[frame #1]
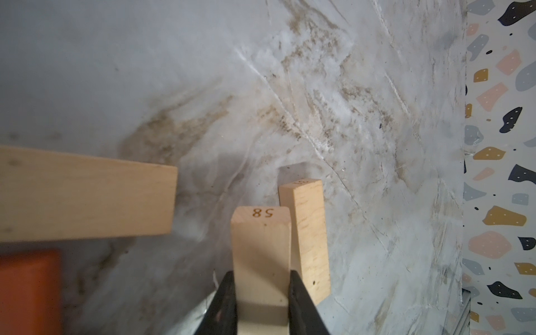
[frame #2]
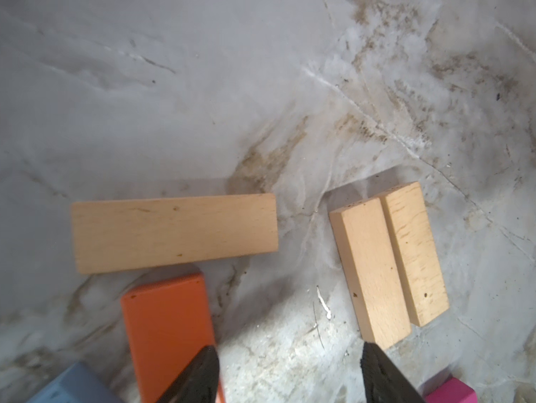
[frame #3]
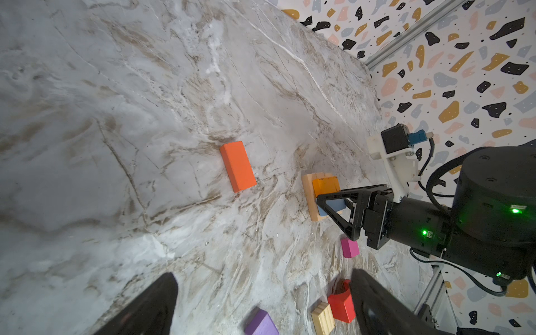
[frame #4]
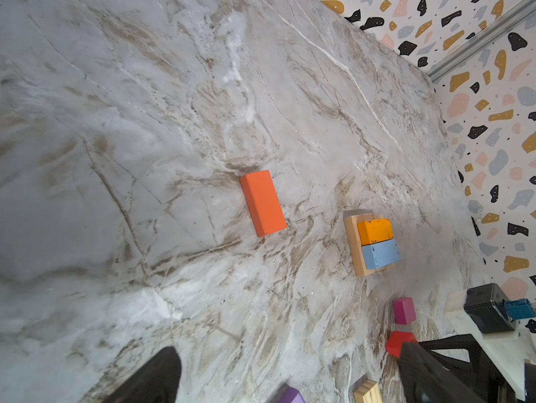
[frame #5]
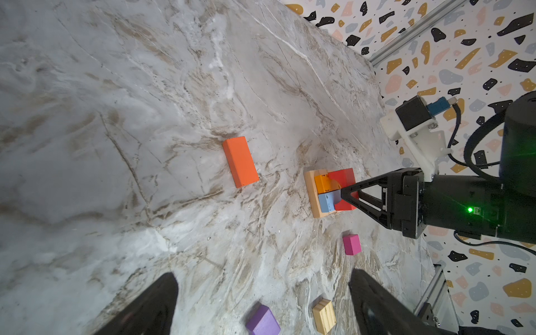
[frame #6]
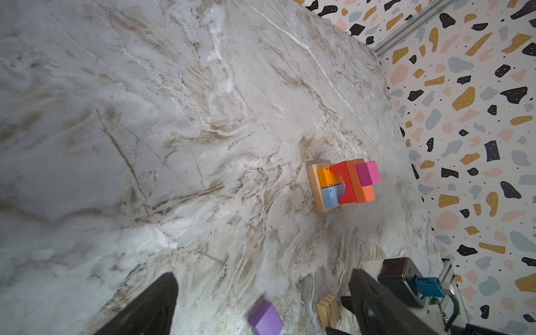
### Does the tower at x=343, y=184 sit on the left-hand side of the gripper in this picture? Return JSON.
{"result": false}

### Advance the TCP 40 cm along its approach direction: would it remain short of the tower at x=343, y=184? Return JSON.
{"result": false}

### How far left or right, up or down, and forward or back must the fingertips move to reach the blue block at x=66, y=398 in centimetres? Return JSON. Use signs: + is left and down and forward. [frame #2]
{"left_cm": 8.0, "down_cm": 0.2, "forward_cm": -1.0}

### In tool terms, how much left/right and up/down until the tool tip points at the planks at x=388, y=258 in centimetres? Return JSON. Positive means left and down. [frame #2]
{"left_cm": -5.4, "down_cm": -1.4}

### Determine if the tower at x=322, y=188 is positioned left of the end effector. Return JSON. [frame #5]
{"result": false}

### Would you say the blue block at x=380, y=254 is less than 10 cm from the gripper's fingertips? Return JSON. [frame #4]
{"result": false}

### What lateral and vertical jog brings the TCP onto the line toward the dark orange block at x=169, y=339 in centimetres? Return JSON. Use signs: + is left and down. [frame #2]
{"left_cm": 4.8, "down_cm": -0.6}

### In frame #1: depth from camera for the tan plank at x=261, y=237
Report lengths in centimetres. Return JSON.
{"result_cm": 7.7}

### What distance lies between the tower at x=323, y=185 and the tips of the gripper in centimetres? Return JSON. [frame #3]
{"result_cm": 24.9}

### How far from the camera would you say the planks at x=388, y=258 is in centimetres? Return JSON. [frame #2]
{"result_cm": 13.0}

